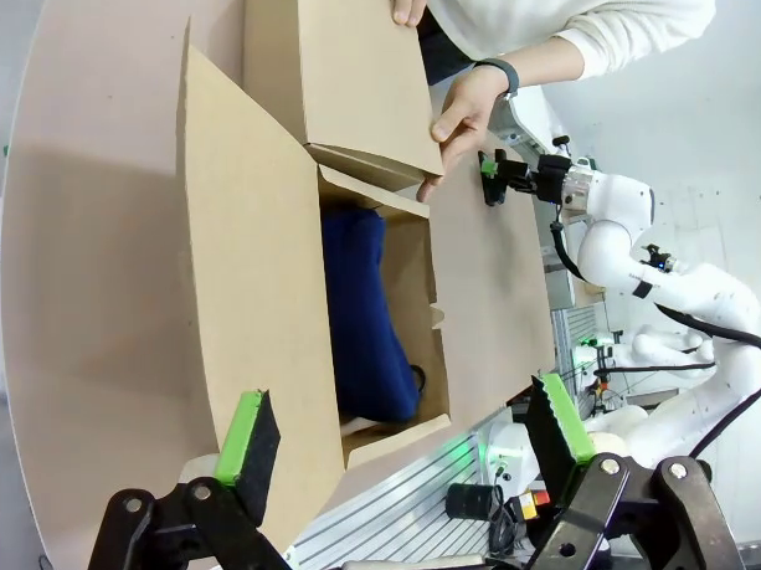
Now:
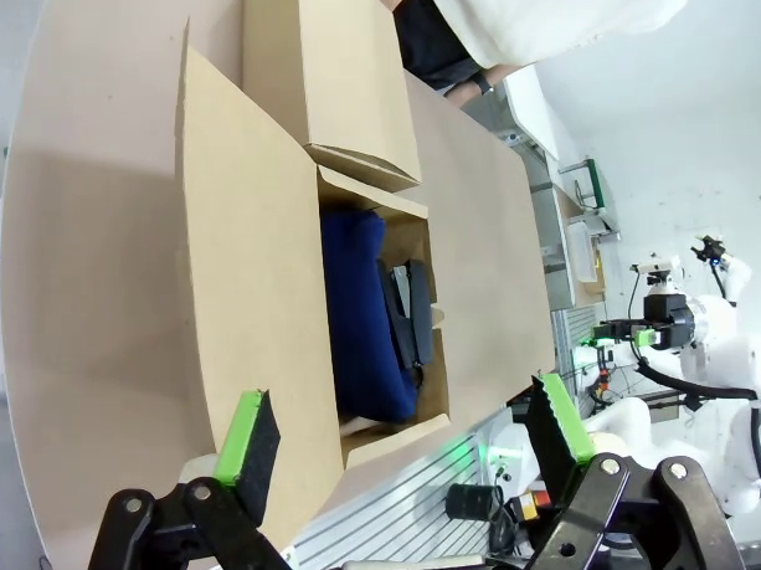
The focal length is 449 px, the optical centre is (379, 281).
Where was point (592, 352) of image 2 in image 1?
[592, 351]
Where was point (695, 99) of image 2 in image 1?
[696, 100]
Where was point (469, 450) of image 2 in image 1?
[469, 449]
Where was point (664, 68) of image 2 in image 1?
[665, 69]
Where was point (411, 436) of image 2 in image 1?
[412, 436]
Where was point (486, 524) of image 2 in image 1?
[485, 524]
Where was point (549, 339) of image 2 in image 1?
[549, 339]
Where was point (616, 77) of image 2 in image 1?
[616, 77]
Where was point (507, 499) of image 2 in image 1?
[506, 499]
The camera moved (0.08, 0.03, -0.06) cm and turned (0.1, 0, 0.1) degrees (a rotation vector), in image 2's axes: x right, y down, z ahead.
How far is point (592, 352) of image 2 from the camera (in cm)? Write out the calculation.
Match in image 1: (592, 351)
Lens distortion: too large to triangulate
Depth by eye ≈ 203.9 cm
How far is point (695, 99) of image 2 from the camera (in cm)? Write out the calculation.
Match in image 1: (696, 100)
Lens distortion: too large to triangulate
Depth by eye ≈ 243.0 cm
